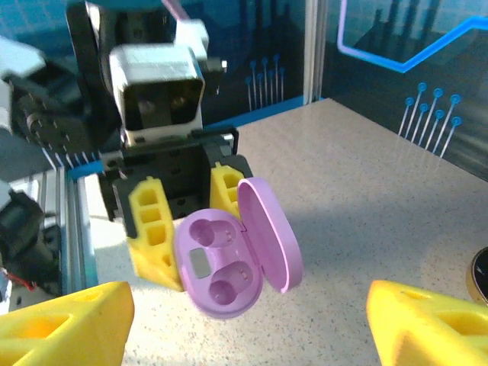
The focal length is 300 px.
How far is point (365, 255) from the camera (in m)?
0.463
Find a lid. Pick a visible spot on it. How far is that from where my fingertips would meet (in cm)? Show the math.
Where the fingertips would meet: at (249, 296), depth ≈ 9.3 cm
Lid: at (284, 259), depth ≈ 14.0 cm
Ahead = object depth - fingertip depth = 14.0 - 9.3 = 4.7 cm
Right of the fingertips ≈ 1.7 cm
Down from the fingertips ≈ 0.0 cm
Distance = √(ahead² + right² + down²) = √(4.7² + 1.7² + 0.0²) = 5.0 cm
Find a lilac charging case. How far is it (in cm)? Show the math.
Position in the image: (226, 255)
Opposite edges: (213, 209), (258, 297)
Apparent size = √((258 - 213)² + (297 - 209)²) = 99 px
Actual size ≈ 5.3 cm
Distance from the camera = focal length · actual size / apparent size = 300 · 5.3 / 99 = 16.1 cm
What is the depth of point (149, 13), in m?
0.208
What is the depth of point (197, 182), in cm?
22.2
